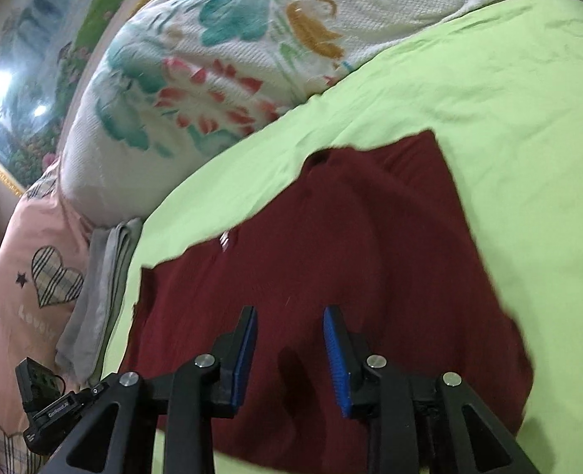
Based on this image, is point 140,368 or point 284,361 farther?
point 140,368

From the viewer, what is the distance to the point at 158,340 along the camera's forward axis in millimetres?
253

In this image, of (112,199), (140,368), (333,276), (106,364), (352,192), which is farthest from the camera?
(112,199)

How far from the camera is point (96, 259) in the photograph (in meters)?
0.639

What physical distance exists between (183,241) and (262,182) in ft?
0.614

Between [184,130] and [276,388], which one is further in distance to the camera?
[184,130]

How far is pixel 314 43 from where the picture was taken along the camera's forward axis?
0.327 metres

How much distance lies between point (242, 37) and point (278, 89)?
0.381 ft

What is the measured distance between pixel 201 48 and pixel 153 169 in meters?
0.300

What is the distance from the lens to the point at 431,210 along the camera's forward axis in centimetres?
14.2

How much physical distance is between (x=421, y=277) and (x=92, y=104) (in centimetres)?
65.0

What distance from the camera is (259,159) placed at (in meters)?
0.382

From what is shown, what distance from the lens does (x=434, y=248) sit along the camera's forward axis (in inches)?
5.12

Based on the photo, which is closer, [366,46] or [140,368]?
[140,368]

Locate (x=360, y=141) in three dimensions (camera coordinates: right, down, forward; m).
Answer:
(0.073, -0.102, 0.251)

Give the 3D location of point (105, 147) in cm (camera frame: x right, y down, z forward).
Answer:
(-43.4, -21.5, 46.1)

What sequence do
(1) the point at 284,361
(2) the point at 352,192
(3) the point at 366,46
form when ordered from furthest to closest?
1. (3) the point at 366,46
2. (2) the point at 352,192
3. (1) the point at 284,361

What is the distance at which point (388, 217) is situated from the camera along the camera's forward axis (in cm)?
16.0

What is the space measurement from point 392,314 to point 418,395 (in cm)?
6.4

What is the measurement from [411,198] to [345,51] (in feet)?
1.071

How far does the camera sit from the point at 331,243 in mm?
188

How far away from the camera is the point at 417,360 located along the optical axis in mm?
107

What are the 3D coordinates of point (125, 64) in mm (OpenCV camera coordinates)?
(-309, -329, 326)
